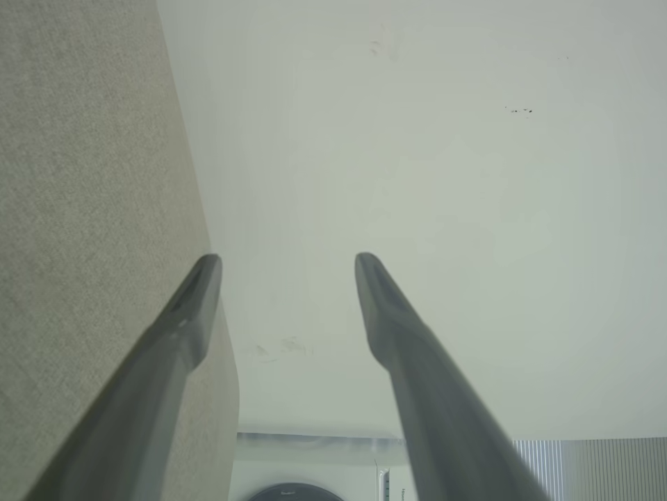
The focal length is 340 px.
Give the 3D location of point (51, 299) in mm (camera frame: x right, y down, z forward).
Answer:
(-144, 25, 158)

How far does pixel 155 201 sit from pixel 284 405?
104.4 cm

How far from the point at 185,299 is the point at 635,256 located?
102.6cm

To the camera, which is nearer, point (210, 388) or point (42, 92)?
point (42, 92)

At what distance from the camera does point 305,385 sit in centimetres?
108.1

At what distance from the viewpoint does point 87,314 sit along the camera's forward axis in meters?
0.185

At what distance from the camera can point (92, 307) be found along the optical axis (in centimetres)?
19.0

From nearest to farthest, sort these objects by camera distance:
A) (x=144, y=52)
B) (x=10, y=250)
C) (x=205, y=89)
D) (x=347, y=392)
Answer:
(x=10, y=250) → (x=144, y=52) → (x=205, y=89) → (x=347, y=392)

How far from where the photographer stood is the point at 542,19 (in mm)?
506

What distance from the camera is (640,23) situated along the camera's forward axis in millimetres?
510

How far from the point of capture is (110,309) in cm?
20.6

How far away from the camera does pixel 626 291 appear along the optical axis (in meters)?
0.882

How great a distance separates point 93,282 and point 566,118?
722 mm

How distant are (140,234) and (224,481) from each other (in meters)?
0.433

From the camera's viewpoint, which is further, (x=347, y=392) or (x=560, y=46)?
(x=347, y=392)

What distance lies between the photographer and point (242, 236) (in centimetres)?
70.5

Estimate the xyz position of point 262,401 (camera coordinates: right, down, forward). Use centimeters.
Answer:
(-23.7, 50.2, 112.6)

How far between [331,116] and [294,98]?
7.0 centimetres

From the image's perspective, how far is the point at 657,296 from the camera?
90.2cm

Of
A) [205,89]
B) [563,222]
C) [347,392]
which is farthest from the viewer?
[347,392]

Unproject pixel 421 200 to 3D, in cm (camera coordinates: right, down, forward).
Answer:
(17.1, -9.9, 68.9)

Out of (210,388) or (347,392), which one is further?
(347,392)

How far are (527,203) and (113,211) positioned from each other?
72.7 cm
